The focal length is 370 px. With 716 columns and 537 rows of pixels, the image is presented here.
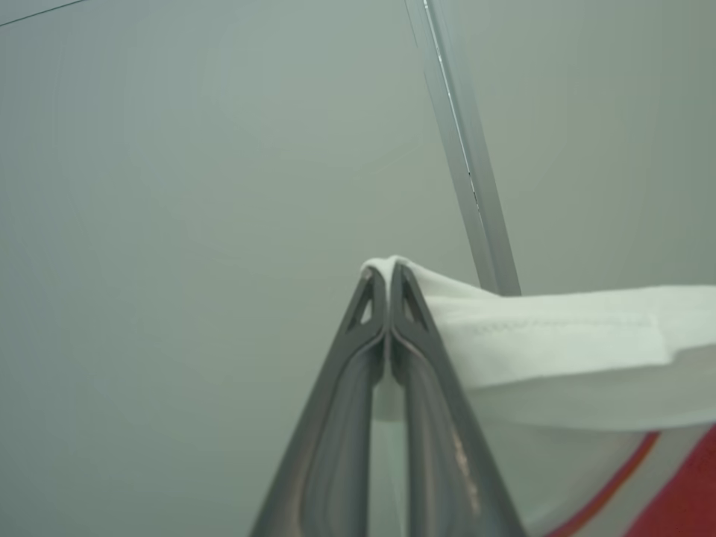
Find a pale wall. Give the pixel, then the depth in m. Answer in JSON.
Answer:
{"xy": [122, 224], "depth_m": 0.543}

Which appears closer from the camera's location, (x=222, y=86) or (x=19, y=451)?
(x=222, y=86)

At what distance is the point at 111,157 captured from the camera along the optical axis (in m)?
0.525

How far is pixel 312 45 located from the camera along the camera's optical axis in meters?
0.516

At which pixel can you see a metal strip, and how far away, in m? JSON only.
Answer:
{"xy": [465, 149], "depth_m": 0.558}

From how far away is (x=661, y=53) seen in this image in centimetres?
55.2

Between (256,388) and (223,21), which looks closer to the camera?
(223,21)

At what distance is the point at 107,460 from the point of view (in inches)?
24.02

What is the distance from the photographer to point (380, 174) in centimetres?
55.6

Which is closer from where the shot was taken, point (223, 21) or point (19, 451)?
point (223, 21)

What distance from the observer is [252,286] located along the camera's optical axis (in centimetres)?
57.3

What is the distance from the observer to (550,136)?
0.566 m

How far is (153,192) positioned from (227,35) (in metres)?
0.250

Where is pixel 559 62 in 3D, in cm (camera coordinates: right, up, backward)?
(32.3, 33.0, -54.6)

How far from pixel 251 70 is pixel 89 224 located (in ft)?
1.076

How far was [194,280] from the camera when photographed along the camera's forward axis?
0.566 meters

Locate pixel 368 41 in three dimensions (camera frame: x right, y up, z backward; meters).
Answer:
(0.016, 0.335, -0.520)

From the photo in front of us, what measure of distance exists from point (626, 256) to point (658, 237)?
2.83 inches

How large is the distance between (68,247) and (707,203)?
1.062 metres
